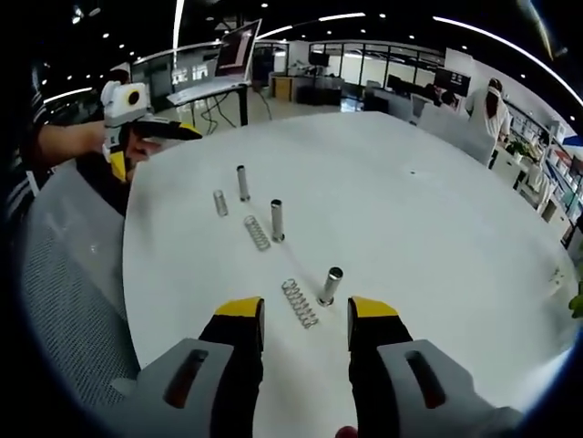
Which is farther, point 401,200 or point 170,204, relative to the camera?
point 401,200

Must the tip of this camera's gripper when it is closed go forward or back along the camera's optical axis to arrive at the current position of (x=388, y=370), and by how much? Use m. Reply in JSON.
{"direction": "back", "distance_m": 0.084}

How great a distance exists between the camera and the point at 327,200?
0.982 feet

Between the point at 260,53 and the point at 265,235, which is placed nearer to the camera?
the point at 265,235

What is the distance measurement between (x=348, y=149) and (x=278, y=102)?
471.3 centimetres

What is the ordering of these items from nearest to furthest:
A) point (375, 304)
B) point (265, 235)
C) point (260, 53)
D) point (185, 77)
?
point (375, 304) < point (265, 235) < point (185, 77) < point (260, 53)

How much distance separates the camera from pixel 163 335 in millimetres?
132

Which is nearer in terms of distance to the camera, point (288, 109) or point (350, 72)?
point (288, 109)

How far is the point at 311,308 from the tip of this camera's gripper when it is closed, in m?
0.06

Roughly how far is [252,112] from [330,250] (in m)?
4.00

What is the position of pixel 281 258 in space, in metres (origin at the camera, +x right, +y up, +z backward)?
(-0.020, -0.049, -0.217)

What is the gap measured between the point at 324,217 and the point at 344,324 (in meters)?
0.15

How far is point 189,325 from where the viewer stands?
0.15m

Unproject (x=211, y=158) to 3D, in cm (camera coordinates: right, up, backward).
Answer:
(-20.5, 13.5, -40.4)

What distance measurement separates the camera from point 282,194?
0.31 meters

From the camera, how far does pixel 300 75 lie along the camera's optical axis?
430.1cm

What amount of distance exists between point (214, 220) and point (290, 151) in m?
0.26

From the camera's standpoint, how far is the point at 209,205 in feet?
0.92

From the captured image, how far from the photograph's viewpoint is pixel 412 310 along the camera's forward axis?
166 millimetres

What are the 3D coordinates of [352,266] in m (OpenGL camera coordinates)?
(0.061, -0.058, -0.211)

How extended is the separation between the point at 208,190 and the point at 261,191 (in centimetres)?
9.9

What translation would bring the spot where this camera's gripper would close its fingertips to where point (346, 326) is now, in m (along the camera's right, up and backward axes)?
(0.041, -0.043, -0.033)

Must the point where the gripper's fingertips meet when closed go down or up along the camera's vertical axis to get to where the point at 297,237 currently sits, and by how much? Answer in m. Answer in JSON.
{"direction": "up", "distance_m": 0.035}

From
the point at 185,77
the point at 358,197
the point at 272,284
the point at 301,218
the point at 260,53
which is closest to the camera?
the point at 272,284

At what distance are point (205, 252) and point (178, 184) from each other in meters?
0.19

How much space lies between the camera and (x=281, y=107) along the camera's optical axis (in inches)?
157.41

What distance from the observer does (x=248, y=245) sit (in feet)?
0.75
